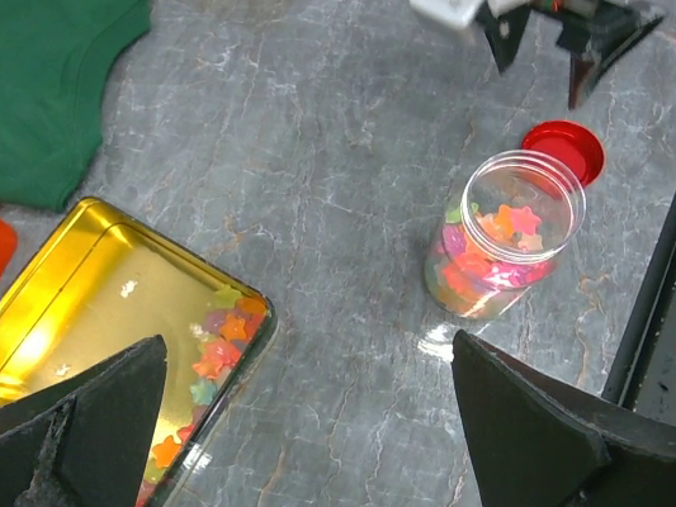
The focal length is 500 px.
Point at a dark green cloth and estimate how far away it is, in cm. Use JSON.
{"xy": [8, 57], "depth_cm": 44.9}
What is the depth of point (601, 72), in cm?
32.9
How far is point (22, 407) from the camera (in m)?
0.09
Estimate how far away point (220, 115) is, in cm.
44.3
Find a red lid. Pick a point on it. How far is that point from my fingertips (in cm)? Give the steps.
Where the fingertips would meet: pixel (307, 346), depth ≈ 14.9 cm
Red lid: pixel (563, 140), depth ≈ 40.9 cm
Forward = object depth - fingertip depth = 40.9 - 14.9 = 26.0 cm
Right of the fingertips ≈ 20.9 cm
Down from the fingertips ≈ -13.8 cm
Distance = √(forward² + right² + down²) = √(26.0² + 20.9² + (-13.8)²) = 36.1 cm
